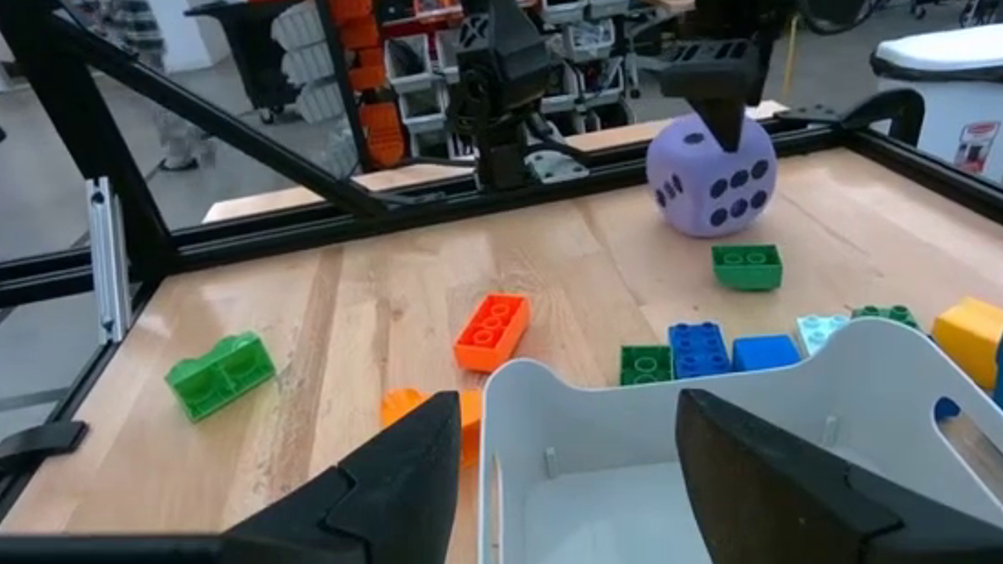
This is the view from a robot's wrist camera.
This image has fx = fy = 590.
Q: Seen by the camera, which item is not farther left, the green brick at (208, 380) or the purple die at (712, 183)?
A: the purple die
Q: On a centred gripper, which side is a bumper pad against the purple die at (712, 183) least needed, right or left?
A: left
Q: If you convert top-origin pixel y to y-up coordinates using y' = height - y, which has the larger y', the purple die at (712, 183) or the green brick at (208, 380)?
A: the purple die
